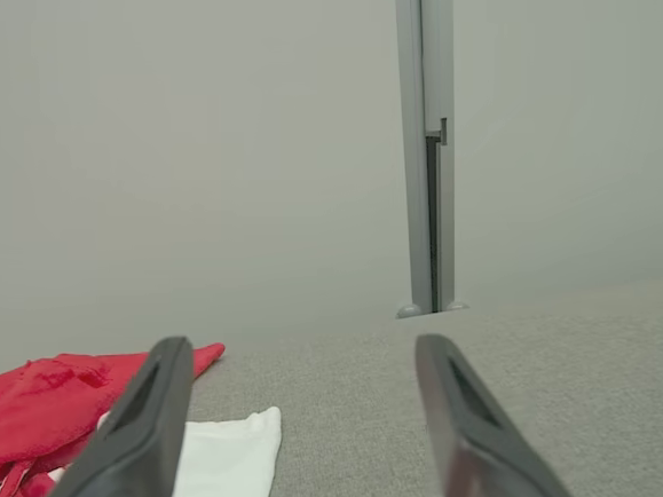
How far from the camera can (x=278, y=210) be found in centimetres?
77.4

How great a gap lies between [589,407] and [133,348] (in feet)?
2.114

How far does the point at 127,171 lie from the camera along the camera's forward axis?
73.1cm

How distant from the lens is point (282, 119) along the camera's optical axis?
743 millimetres

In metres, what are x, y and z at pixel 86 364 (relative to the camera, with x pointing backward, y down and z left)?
(-0.401, 0.085, 0.181)

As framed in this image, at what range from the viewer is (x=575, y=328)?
442 millimetres

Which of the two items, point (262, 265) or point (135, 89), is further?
point (262, 265)

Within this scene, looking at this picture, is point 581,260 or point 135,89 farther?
point 581,260

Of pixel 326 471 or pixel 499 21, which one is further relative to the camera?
pixel 499 21

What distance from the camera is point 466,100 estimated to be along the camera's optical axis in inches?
29.62

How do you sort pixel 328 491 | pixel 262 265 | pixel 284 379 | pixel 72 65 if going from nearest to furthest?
pixel 328 491 < pixel 284 379 < pixel 72 65 < pixel 262 265

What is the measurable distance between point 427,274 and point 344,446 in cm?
53.1

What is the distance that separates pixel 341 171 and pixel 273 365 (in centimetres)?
38.5

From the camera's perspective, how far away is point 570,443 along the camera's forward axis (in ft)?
0.993

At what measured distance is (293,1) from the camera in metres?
0.707

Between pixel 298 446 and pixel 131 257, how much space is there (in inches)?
20.16

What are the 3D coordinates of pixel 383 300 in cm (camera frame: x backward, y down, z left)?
(-83.3, 7.8, -7.6)

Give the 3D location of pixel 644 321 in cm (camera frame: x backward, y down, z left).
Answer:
(-44.1, 5.7, -24.6)

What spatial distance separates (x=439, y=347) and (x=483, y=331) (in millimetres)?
379

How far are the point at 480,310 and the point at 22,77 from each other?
0.597 meters

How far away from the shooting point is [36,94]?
691 millimetres

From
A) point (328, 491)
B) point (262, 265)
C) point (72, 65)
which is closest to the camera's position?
point (328, 491)

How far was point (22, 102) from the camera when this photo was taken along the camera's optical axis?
27.19 inches
